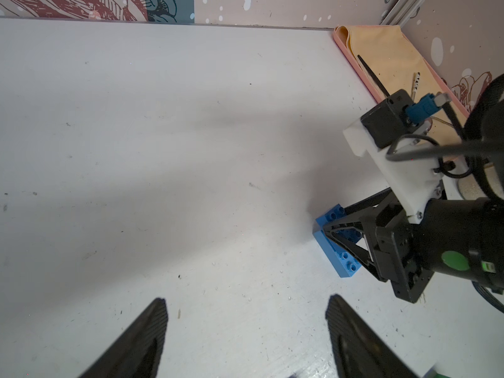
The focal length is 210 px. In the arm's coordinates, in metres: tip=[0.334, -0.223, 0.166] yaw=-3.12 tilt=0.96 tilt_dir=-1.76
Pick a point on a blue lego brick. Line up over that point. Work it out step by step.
Blue lego brick: pixel (344, 261)
Spot straight below the gripper: (204, 301)
Error right in the picture ≈ 0.158 m
Error up in the picture ≈ 0.039 m
Picture right, in the arm's axes = (cos(yaw), sin(yaw)) = (cos(-3.12), sin(-3.12)) = (-1.000, -0.022)
Picture up, in the arm's axes = (-sin(yaw), cos(yaw)) = (0.022, -1.000)
Move = error right × picture right + error up × picture up = 0.158 × (-1.000, -0.022) + 0.039 × (0.022, -1.000) = (-0.157, -0.042) m
Goal = tip + move = (0.334, -0.223) + (-0.157, -0.042) = (0.177, -0.265) m
Length of the move = √((-0.157)² + (-0.042)²) = 0.163 m
Lined up before moving (within 0.02 m)? 0.163 ≥ 0.02, so no
